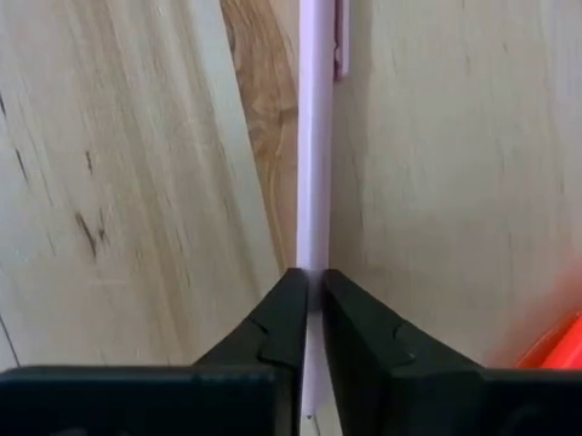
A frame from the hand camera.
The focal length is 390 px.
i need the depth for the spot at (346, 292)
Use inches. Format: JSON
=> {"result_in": 3.5}
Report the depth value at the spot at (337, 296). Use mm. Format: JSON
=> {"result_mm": 86}
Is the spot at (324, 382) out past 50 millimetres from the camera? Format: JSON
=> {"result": true}
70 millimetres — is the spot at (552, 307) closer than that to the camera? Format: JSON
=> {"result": false}
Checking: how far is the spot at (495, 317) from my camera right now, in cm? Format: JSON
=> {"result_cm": 11.9}
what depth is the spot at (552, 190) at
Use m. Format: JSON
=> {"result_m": 0.116}
